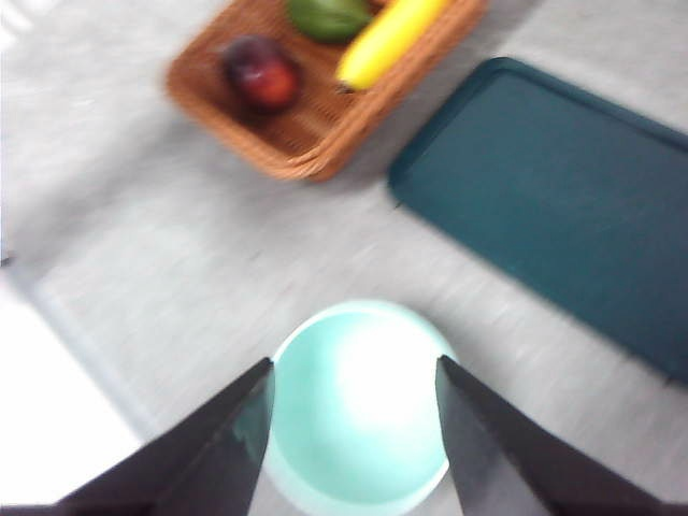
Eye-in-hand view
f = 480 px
Quick one: depth of the spot at 28,172? Use mm. Number only.
508
Tell me the distance from the viewpoint to the spot at 504,456. Use mm. Number only.
78
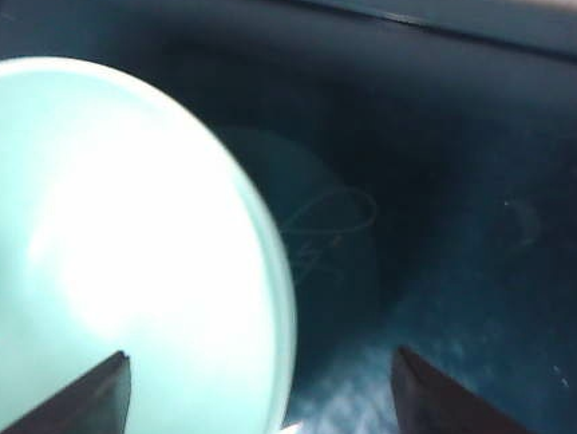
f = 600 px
Quick one: depth of the spot at 457,243? Use mm. Number only.
160
Tell me the distance from the viewpoint to the spot at 501,70. Use mm. Number only.
157
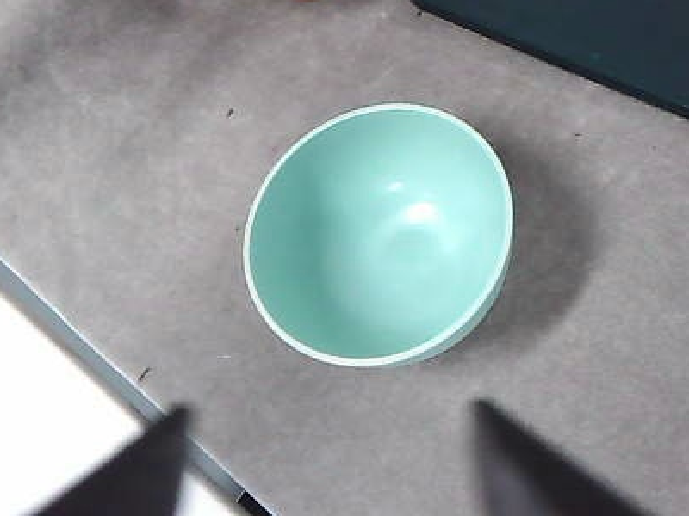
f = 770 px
Quick one: depth of the spot at 216,179? Use mm. Number only.
438
Tell me the distance from the viewpoint to the spot at 538,358. Use mm. Number only.
338
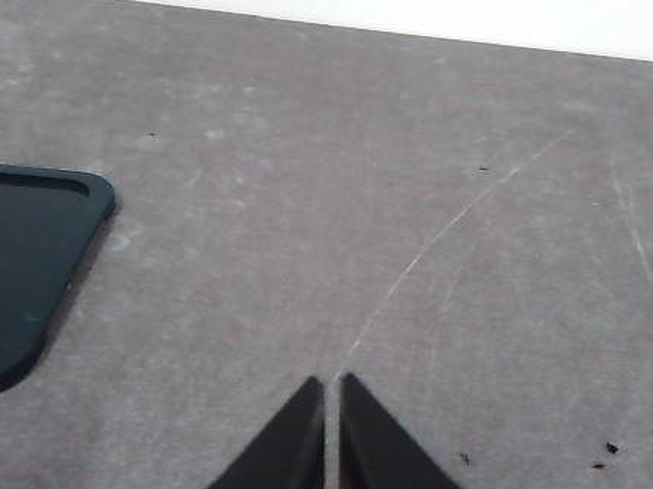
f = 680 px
Quick one: depth of the spot at 285,24? Use mm. Number only.
671
Tell me the distance from the viewpoint to the spot at 206,148. Use mm. Number only.
437
